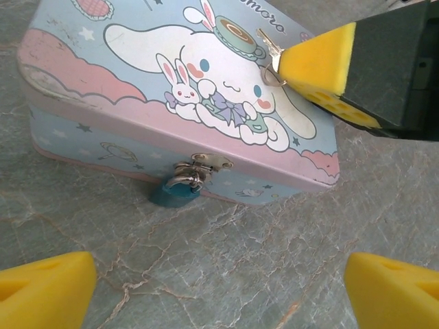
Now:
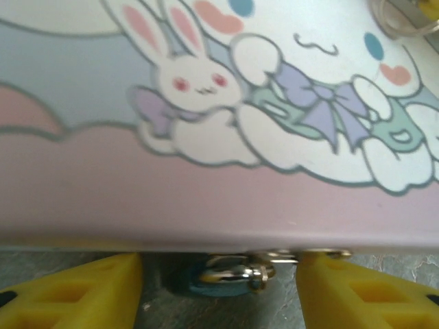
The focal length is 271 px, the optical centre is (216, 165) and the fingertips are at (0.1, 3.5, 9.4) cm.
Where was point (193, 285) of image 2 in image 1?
[165, 188]
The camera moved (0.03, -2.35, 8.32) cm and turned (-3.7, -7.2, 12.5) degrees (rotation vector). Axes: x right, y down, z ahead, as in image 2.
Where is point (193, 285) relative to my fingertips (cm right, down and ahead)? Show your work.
In image 1: (165, 188)
Lens distortion: small
With the camera's turn undone = (165, 188) rotated by (3.7, 7.2, -12.5) degrees = (204, 177)
Parallax in y = 177 - 285 = -108 px
Pixels from centre = 177 - 165 = 12 px
Depth = (focal length * move down - pixels from centre * move ahead) / parallax = (271 * (-2.35) - 12 * 8.32) / (-108) = (-636.85 - 99.84) / (-108) = -736.69 / (-108) = 6.8 cm
Right of the camera = (x - centre x) * depth / focal length = (193 - 216) * 6.8 / 271 = -0.6 cm
Down from the camera = (y - centre y) * depth / focal length = (285 - 165) * 6.8 / 271 = 3.0 cm
Offset = (right, down, depth) - fingertips = (-0.6, 3.0, 6.8) - (0.1, 3.5, 9.4) = (-0.7, -0.5, -2.6) cm
Between the fingers? maybe
